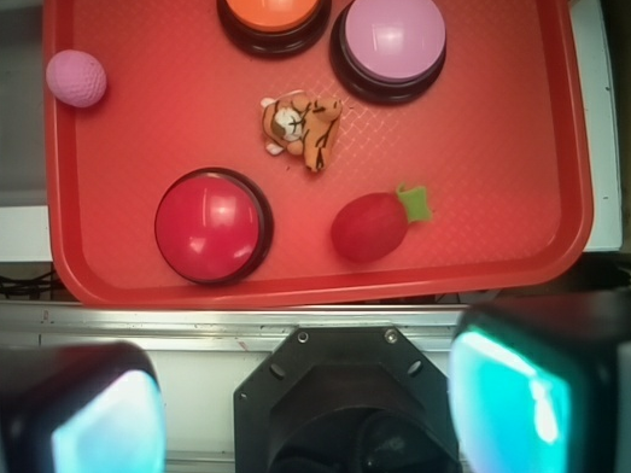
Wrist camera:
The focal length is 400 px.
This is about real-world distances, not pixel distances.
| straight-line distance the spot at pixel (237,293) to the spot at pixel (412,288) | 12.8 centimeters. |
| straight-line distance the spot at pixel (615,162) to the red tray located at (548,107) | 7.5 centimeters. |
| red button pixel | (212,226) |
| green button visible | False. |
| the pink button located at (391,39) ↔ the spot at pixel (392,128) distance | 6.4 centimeters. |
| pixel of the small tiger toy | (301,129) |
